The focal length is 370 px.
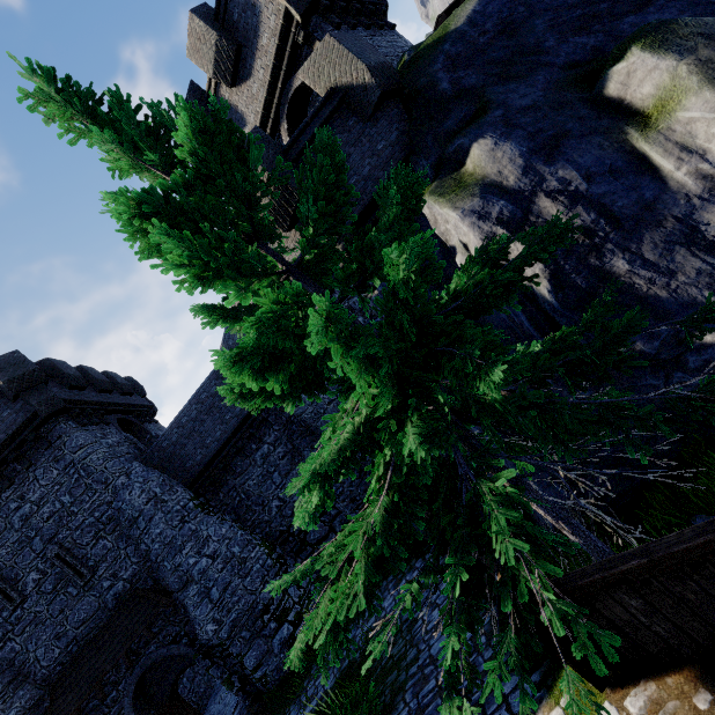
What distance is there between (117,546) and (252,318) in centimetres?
1697

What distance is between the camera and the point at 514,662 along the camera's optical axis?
8.97 feet

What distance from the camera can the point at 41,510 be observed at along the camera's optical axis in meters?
15.1

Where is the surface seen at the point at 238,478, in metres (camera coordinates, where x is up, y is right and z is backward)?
(-5.92, -5.80, -18.11)

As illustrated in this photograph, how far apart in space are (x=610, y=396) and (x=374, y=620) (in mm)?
9977

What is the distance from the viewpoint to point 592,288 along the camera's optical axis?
21.3 ft

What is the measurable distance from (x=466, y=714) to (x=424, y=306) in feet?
13.8

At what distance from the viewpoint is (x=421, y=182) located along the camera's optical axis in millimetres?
4470

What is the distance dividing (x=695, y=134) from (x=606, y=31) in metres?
3.95

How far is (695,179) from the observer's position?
235 inches

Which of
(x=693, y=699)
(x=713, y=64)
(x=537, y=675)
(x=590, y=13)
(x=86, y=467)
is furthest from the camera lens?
(x=86, y=467)

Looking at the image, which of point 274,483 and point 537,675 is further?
point 274,483

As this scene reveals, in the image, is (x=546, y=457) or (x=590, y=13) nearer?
(x=546, y=457)

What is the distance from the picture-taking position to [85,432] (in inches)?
643

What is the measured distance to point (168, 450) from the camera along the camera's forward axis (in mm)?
17711

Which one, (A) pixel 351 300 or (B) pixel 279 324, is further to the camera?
(A) pixel 351 300

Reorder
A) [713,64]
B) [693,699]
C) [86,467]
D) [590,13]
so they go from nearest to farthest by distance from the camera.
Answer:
[693,699] → [713,64] → [590,13] → [86,467]

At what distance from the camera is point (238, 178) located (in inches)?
184

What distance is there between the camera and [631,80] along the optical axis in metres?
6.51

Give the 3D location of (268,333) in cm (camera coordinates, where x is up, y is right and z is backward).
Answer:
(24, -88, -368)

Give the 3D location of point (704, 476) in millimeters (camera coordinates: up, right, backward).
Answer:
(-2109, 6167, -6570)

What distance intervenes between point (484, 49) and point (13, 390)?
65.5 feet

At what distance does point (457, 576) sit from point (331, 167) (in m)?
5.01
